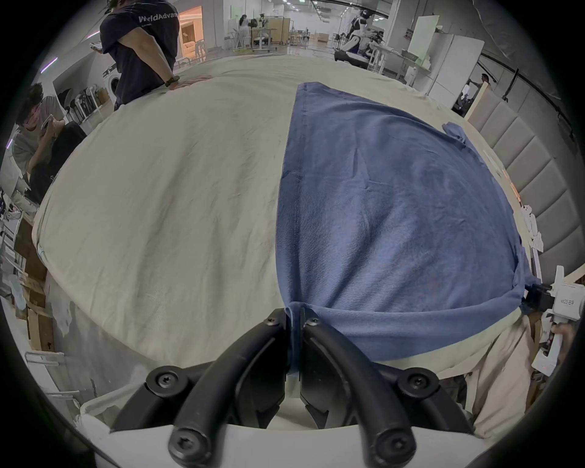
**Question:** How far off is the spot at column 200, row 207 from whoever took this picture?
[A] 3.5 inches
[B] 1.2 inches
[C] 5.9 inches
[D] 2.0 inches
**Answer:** C

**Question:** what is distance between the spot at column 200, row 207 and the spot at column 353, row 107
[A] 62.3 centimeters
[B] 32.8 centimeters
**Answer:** B

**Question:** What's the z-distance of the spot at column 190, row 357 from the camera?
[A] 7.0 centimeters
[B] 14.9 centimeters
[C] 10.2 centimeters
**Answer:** C

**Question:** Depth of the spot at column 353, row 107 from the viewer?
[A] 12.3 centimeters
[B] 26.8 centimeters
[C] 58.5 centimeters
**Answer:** B

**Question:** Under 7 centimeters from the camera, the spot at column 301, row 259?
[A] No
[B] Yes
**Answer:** A

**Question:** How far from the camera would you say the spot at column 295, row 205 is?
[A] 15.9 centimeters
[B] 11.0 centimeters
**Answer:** A

